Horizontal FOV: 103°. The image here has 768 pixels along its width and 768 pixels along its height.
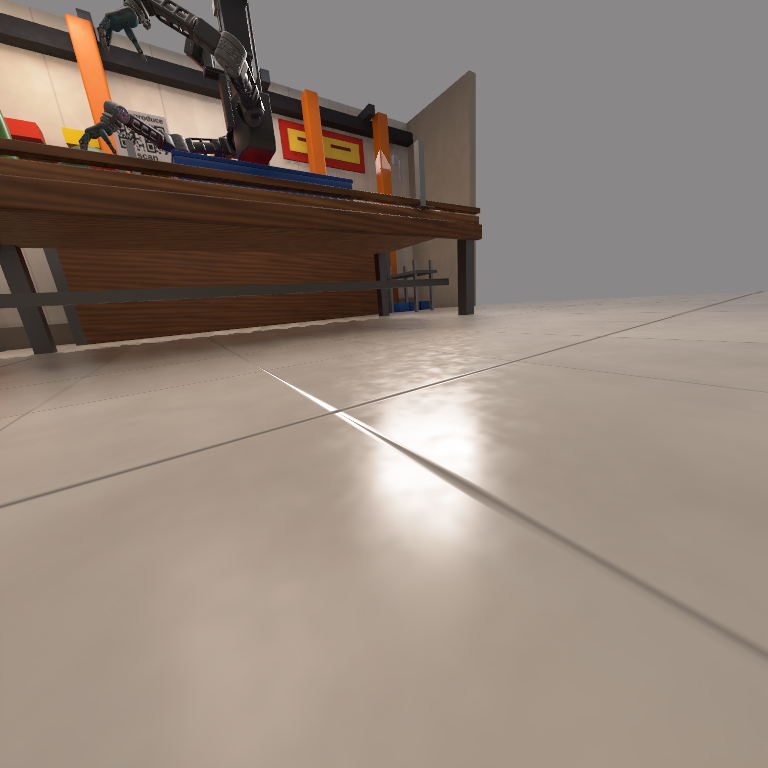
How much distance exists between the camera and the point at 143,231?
2.017m

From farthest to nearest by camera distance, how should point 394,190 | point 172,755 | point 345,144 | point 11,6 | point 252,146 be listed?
point 394,190
point 345,144
point 11,6
point 252,146
point 172,755

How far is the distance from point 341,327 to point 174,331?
82.30 inches

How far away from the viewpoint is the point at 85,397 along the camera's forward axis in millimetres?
756

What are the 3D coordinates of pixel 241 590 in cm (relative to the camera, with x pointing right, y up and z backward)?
(-9.1, -13.2, -19.4)

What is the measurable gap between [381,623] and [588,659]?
0.101 meters

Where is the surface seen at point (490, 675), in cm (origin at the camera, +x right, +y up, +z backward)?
(4.9, -13.5, -14.1)

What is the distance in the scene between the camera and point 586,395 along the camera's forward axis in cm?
49.0

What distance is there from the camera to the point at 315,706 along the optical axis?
13.5 centimetres

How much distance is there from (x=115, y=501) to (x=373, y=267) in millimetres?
4579

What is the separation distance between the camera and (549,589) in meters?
0.179

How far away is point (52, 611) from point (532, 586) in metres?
0.298

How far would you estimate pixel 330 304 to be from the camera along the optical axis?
4.218 metres

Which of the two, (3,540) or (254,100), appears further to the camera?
(254,100)

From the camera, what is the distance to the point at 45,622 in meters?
0.183

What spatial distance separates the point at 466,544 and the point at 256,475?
229mm

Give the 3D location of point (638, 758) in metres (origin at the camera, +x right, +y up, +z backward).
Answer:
(0.095, -0.139, -0.113)

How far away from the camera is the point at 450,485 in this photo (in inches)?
11.21

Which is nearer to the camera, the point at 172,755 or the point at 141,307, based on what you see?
the point at 172,755

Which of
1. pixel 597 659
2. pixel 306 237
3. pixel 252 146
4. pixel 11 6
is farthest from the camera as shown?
pixel 11 6

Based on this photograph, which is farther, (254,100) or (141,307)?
(141,307)

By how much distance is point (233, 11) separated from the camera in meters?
1.589

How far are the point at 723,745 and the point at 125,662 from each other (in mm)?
267
